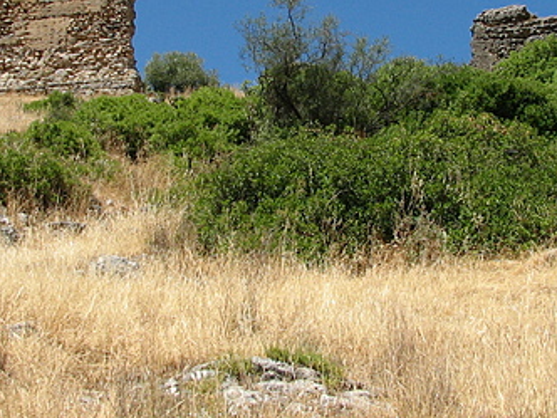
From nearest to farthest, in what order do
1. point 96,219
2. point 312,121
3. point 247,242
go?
point 247,242 < point 96,219 < point 312,121

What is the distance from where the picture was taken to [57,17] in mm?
20474

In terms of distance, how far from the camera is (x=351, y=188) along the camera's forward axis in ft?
28.4

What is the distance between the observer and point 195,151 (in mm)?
12137

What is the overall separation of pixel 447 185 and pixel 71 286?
4325 mm

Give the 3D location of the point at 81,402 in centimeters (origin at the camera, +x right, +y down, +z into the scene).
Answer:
(-91, 88, 406)

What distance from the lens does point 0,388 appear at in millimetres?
4160

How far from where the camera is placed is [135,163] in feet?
40.5

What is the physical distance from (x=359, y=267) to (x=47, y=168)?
442cm

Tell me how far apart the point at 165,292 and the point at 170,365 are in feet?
4.00

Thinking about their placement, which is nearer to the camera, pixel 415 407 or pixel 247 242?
pixel 415 407

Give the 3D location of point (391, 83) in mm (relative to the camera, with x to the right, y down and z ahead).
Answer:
(1827, -2034, 13918)

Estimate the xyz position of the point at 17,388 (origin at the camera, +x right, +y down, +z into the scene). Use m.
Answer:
(-1.20, 0.82, 4.06)

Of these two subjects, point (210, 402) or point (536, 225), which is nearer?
point (210, 402)

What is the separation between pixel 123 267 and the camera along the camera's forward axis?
7134 millimetres

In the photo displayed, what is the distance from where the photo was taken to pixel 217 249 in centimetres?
793

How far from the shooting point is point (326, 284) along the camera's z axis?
21.8 feet

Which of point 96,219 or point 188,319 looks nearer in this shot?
point 188,319

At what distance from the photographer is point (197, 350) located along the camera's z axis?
5.07 metres

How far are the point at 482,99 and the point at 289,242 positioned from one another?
6720 mm

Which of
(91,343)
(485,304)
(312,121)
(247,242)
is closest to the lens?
(91,343)

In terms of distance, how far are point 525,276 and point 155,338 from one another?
3.55 metres

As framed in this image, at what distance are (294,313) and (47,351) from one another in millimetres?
1689
